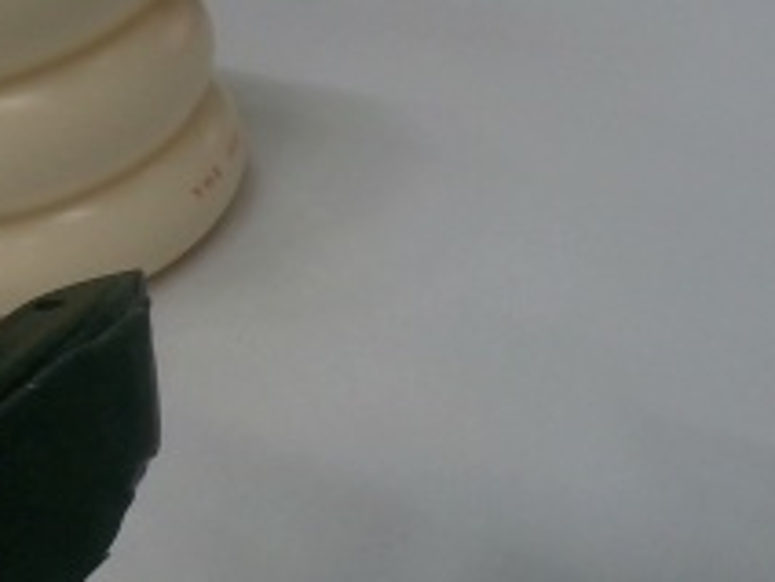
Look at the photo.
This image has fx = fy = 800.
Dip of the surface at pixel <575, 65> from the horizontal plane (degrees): 0°
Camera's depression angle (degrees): 44°
